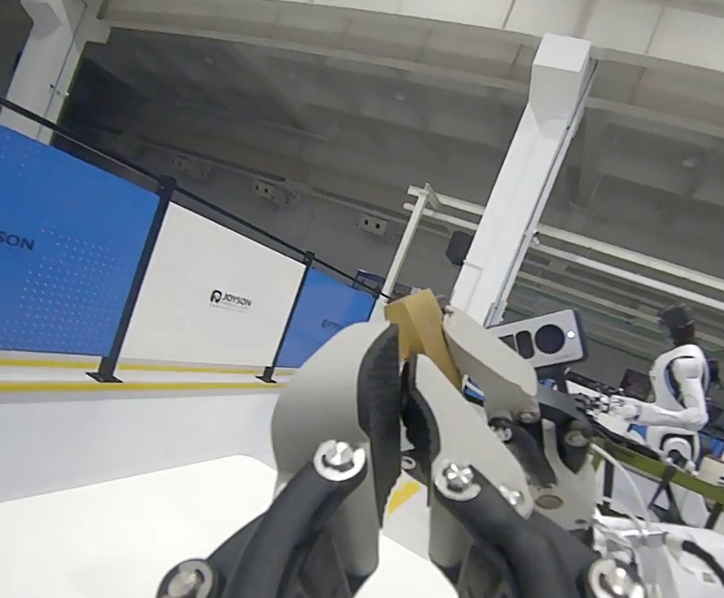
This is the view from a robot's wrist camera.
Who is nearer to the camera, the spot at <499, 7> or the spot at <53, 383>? The spot at <53, 383>
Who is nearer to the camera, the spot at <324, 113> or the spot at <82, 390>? The spot at <82, 390>
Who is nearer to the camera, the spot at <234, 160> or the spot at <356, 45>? The spot at <356, 45>
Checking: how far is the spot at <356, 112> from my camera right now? Approximately 21.8 feet
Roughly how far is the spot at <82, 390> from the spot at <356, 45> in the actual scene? Approximately 12.6 feet
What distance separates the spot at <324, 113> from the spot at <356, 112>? Approximately 1.8 feet
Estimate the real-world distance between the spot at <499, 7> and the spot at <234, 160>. Approximately 17.2 feet
